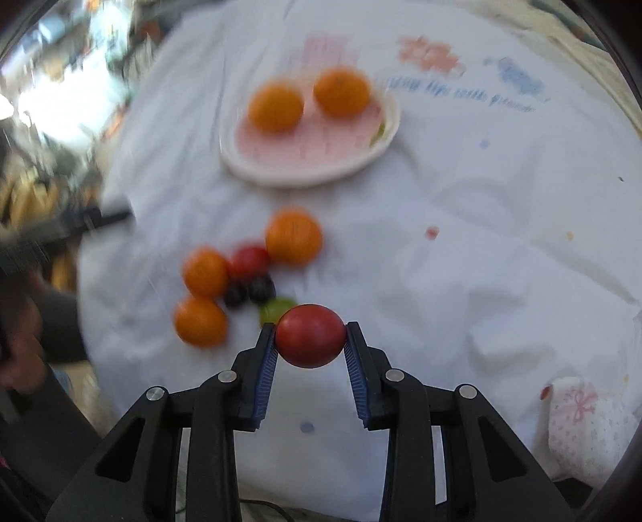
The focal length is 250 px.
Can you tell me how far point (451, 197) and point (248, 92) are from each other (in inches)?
11.63

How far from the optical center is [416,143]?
20.9cm

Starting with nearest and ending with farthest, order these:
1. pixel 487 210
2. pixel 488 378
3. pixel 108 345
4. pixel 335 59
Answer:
pixel 488 378, pixel 487 210, pixel 108 345, pixel 335 59

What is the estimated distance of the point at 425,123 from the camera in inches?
8.41

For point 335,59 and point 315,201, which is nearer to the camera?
point 315,201

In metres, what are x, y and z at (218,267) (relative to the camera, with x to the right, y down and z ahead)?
(-0.073, 0.000, 0.185)

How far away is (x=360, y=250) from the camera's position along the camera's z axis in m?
0.19

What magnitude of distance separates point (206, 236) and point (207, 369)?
0.398 ft

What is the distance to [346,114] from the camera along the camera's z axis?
229mm

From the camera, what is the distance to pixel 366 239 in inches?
7.51

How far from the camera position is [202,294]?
187mm

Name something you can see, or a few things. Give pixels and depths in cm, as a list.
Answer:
- plate (309, 173): 20.1 cm
- red tomato (310, 340): 10.3 cm
- counter (462, 281): 15.8 cm

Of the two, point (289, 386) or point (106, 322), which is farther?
point (106, 322)

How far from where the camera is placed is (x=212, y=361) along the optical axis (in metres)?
0.18

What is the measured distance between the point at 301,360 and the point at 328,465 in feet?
0.36

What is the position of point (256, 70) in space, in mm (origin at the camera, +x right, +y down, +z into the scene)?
(-87, -311, 292)

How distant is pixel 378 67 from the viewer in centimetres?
25.1

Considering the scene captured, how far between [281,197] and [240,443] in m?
0.22
